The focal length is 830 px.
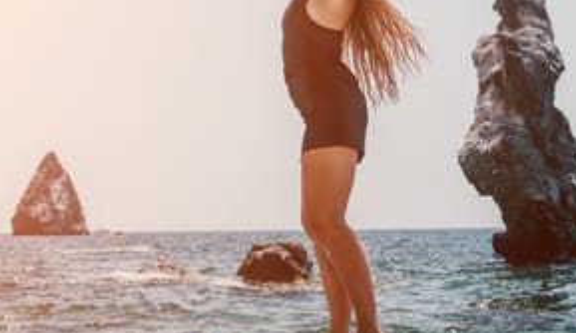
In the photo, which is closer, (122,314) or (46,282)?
(122,314)

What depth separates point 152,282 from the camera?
1304 inches

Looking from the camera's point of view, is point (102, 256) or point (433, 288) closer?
point (433, 288)

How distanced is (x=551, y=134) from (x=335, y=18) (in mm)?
42707

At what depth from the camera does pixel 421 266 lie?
148 feet

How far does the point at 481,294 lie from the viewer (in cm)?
2540

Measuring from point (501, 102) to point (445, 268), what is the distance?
9289 millimetres

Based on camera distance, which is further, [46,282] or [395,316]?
[46,282]

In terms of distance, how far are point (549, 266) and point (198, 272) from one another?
17.3m

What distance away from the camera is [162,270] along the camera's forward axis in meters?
41.6

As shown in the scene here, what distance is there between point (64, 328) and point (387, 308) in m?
7.80

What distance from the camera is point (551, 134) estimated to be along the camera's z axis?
4485cm

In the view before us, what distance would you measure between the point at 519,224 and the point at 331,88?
41834mm

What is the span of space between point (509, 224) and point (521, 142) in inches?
183

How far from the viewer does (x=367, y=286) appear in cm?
449

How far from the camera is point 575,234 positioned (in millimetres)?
44413

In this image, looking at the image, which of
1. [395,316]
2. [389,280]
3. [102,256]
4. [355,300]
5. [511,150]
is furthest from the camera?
[102,256]

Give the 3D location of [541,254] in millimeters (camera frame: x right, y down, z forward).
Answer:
(13545, 4684, 44415)

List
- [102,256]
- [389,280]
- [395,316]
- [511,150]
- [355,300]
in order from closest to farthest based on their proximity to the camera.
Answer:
[355,300] → [395,316] → [389,280] → [511,150] → [102,256]

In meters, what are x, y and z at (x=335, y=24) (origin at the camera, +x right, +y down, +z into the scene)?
(0.26, -0.78, 4.53)

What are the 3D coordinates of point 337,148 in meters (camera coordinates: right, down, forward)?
(0.26, -0.10, 4.38)

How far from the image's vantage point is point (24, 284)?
106 ft

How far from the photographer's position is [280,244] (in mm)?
33052
